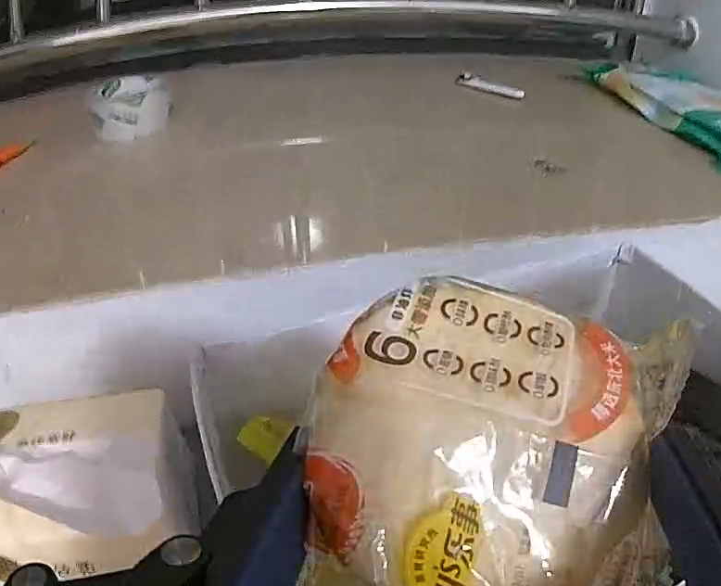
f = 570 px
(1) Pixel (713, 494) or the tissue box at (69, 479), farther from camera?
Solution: tissue box at (69, 479)
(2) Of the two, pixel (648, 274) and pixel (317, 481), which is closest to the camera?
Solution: pixel (317, 481)
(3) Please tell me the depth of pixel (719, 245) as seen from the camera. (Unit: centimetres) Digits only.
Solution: 41.8
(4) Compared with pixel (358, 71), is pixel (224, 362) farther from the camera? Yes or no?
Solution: no
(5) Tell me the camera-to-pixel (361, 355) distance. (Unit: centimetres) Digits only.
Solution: 10.9
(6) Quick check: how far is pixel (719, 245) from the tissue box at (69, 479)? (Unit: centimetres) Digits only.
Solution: 50.3
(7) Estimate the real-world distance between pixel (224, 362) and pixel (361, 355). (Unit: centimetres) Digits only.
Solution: 19.0
